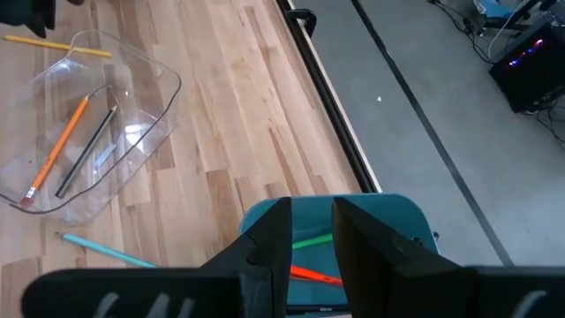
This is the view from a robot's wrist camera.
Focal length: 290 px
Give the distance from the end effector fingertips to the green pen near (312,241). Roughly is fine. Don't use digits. Thirty-nine centimetres
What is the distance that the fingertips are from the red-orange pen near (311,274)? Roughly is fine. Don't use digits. Thirty-eight centimetres
